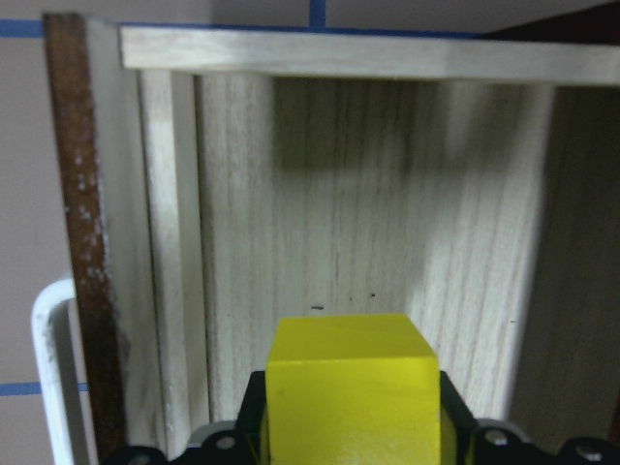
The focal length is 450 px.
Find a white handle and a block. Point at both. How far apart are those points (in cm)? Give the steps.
White handle: pixel (43, 367), depth ≈ 15.7 cm
Block: pixel (351, 387), depth ≈ 13.4 cm
Offset across the image ≈ 10.6 cm
Depth offset = 15.7 - 13.4 = 2.3 cm
Total distance = √(offset across the image² + depth offset²) = √(10.6² + 2.3²) = 10.8 cm
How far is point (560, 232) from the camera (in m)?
0.186
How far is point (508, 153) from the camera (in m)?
0.181
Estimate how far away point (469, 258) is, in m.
0.194
